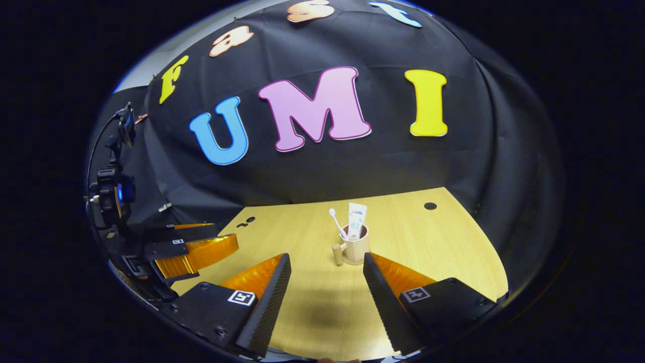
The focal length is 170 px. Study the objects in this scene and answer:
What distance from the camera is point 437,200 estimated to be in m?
0.544

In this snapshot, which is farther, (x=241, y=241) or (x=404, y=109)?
(x=241, y=241)

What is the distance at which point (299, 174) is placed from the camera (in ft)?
2.214

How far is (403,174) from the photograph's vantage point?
0.612m

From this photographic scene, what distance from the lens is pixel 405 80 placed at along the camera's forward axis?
385 millimetres

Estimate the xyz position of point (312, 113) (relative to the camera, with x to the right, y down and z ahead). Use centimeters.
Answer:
(-3.8, -28.3, 50.7)

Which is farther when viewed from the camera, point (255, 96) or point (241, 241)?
point (241, 241)

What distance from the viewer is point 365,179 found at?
0.653 metres

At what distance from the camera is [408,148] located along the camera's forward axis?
0.542 m

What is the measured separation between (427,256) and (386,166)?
40.6cm

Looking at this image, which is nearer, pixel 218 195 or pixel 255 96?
pixel 255 96

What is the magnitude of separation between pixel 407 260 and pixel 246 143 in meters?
0.734

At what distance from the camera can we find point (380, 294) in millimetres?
84

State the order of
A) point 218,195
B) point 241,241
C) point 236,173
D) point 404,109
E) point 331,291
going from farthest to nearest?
1. point 218,195
2. point 236,173
3. point 241,241
4. point 404,109
5. point 331,291

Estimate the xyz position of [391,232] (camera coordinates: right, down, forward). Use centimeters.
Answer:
(22.4, 17.1, 48.1)

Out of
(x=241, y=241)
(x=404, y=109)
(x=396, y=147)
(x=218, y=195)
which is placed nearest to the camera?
(x=404, y=109)

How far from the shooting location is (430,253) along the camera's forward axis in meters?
0.343

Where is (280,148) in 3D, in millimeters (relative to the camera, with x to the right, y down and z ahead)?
(-165, -166, 602)

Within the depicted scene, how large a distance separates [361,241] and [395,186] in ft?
1.264

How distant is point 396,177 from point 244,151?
0.656m

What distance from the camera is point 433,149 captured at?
52.2cm

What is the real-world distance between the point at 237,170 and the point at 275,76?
49.8 centimetres

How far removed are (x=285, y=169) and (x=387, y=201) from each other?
18.00 inches
